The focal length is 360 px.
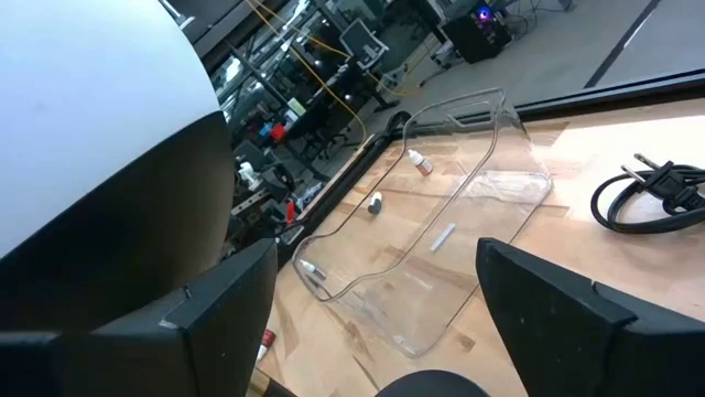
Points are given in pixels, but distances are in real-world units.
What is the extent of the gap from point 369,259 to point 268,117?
396.7 cm

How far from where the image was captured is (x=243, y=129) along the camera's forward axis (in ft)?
13.737

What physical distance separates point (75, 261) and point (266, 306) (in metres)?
0.057

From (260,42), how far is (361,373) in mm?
4469

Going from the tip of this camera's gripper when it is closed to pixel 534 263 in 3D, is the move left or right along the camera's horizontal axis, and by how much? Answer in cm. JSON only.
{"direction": "right", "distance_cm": 3.5}

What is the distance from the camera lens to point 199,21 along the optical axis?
4.279 meters

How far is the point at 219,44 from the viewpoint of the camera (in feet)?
14.206

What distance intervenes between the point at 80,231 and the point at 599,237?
32.0 cm

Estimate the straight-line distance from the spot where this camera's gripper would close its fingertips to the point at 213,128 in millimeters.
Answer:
80

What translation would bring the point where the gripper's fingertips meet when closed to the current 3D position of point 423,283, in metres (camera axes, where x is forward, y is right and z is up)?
(0.281, 0.068, -0.076)

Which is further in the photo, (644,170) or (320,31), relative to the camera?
(320,31)

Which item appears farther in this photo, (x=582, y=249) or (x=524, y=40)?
(x=524, y=40)

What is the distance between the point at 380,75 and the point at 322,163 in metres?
1.436

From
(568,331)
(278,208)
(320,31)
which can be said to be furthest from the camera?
(320,31)

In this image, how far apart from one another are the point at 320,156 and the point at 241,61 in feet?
4.760

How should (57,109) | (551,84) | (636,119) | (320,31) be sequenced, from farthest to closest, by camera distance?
(320,31)
(551,84)
(636,119)
(57,109)

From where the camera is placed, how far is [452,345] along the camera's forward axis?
304mm

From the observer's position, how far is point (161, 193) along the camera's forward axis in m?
0.116

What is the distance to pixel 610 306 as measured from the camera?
0.218ft

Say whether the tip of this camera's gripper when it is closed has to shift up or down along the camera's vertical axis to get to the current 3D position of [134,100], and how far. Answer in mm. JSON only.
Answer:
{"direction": "up", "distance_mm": 48}

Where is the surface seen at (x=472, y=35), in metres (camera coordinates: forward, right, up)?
(3.232, 1.094, 1.459)

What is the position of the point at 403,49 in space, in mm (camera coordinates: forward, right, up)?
(4875, 714, 2013)

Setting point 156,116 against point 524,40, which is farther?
point 524,40

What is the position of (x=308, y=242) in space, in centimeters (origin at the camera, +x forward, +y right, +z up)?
(75.8, -8.9, -9.5)

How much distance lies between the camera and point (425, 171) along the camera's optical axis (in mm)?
580

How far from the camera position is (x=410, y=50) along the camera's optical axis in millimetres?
4896

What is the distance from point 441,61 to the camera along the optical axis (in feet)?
13.187
